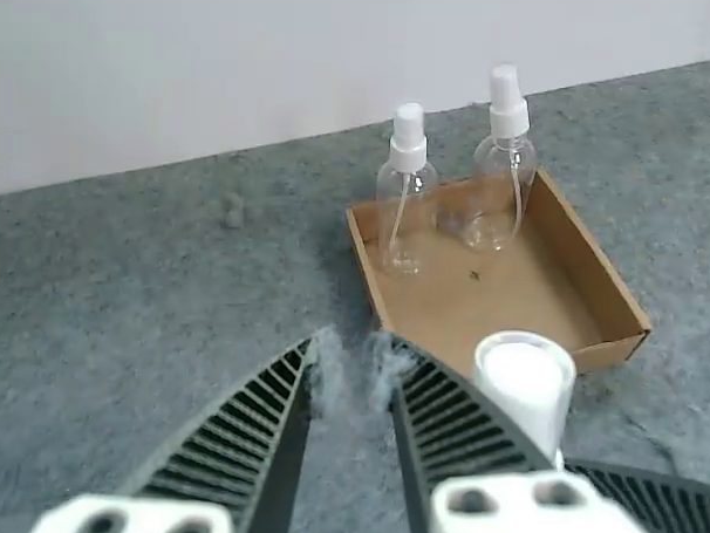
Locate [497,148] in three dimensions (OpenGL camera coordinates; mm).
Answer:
(91, 75, -338)

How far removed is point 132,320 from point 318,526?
19.9cm

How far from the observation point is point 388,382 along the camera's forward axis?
0.12 metres

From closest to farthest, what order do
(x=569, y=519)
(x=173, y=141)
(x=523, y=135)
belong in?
(x=569, y=519) → (x=523, y=135) → (x=173, y=141)

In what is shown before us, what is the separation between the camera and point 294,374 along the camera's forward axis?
117 mm

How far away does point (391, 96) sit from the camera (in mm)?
487

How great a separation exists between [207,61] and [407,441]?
1.330ft

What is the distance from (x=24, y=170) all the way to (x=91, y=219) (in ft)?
0.27

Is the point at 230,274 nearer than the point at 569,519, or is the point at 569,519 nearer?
the point at 569,519

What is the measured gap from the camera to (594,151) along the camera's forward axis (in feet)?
1.50

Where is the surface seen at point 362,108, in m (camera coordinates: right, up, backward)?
(0.007, 0.147, -0.491)

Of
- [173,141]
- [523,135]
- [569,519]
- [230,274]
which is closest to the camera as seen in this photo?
[569,519]

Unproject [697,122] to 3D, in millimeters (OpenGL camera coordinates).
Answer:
(301, 127, -469)

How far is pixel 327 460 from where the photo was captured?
1.047ft

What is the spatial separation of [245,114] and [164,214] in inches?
4.49

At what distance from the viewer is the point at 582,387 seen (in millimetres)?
336

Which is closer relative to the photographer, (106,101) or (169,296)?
(169,296)

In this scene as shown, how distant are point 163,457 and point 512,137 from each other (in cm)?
29.4

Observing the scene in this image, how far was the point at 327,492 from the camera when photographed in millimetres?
308

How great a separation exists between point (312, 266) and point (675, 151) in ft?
1.05

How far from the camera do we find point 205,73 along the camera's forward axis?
43.5cm

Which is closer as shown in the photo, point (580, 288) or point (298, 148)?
point (580, 288)

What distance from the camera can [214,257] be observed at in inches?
16.40
